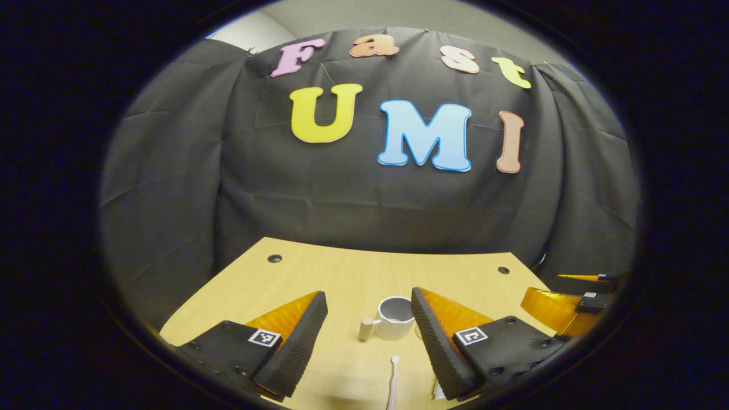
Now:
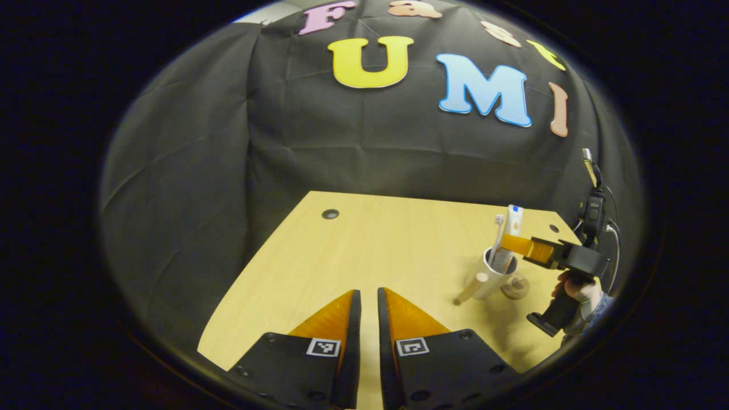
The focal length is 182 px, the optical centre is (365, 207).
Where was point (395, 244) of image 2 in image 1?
[317, 286]
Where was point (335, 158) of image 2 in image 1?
[286, 208]
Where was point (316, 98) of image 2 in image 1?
[275, 154]
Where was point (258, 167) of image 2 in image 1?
[227, 208]
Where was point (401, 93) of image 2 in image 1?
[346, 147]
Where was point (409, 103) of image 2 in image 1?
[349, 161]
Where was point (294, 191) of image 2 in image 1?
[254, 234]
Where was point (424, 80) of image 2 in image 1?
[366, 132]
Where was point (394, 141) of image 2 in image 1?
[335, 196]
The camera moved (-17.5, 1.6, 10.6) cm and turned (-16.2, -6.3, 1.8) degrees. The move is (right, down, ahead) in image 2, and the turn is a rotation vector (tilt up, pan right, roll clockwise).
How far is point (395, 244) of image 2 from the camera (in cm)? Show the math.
Same point in image 1: (317, 286)
Lens distortion: too large to triangulate
Estimated depth ~ 51.2 cm
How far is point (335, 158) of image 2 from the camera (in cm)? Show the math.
Same point in image 1: (286, 208)
Lens distortion: too large to triangulate
Estimated depth ~ 77.5 cm
